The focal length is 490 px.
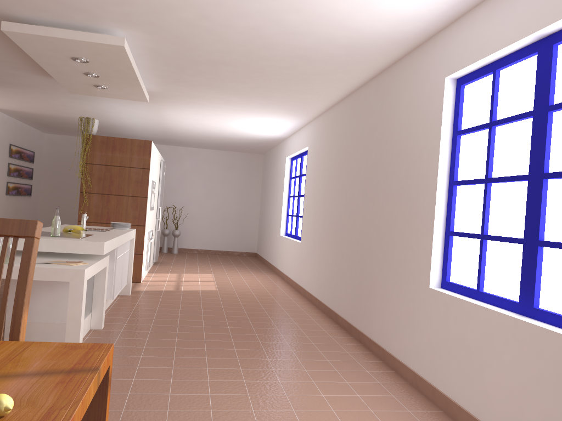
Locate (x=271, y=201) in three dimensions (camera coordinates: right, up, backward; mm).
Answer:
(-189, 189, -10144)

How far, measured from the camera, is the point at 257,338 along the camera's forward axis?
434 cm

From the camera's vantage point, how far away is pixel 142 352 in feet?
12.1

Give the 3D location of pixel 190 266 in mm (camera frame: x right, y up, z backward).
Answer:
(-1686, -1041, -9092)

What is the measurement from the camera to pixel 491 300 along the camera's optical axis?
2.76m

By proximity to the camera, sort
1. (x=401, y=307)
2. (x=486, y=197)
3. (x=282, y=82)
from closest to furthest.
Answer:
1. (x=486, y=197)
2. (x=401, y=307)
3. (x=282, y=82)

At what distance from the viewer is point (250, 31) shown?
3701 mm

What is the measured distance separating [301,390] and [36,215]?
9521mm

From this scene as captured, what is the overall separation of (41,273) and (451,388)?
2760 millimetres

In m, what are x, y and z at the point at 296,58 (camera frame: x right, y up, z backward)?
(0.13, 1.33, -4.28)

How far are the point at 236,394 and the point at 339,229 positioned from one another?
272 centimetres

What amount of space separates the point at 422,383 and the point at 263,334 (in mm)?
1649

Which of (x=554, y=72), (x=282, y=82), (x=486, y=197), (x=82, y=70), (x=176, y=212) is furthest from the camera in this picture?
(x=176, y=212)

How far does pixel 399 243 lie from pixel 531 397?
168cm

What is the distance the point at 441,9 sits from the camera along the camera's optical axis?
3072mm

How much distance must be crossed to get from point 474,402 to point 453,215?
118cm

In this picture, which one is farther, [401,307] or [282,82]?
[282,82]

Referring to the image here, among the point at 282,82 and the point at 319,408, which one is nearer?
the point at 319,408

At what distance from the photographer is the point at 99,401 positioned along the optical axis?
133cm

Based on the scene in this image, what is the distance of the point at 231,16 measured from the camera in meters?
3.43

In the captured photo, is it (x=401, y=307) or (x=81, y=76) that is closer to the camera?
(x=401, y=307)

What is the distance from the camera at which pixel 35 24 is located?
12.9 feet

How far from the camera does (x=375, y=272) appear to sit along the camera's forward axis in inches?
168
